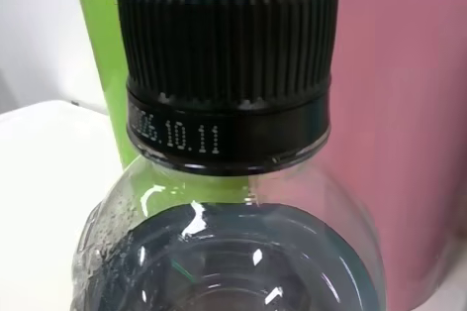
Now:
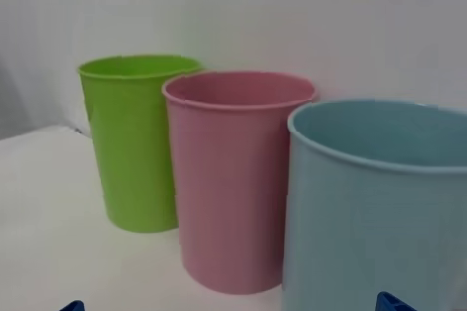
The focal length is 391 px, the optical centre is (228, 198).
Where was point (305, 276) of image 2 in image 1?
out of view
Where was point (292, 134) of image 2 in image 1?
out of view
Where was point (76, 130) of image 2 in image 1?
[73, 102]
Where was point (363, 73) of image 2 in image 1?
out of view
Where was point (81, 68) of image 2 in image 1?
out of view
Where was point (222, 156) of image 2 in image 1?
[384, 74]
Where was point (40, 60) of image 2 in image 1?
[17, 18]
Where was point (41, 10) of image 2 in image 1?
out of view
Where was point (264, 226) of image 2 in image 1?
[437, 205]
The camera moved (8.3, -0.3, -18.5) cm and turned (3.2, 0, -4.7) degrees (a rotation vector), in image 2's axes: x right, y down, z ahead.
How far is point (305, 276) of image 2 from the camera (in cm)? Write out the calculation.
Match in image 1: out of view, so can't triangulate
Depth by eye ≈ 32.2 cm
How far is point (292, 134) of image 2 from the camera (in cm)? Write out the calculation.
Match in image 1: out of view, so can't triangulate
Depth by eye ≈ 28.9 cm
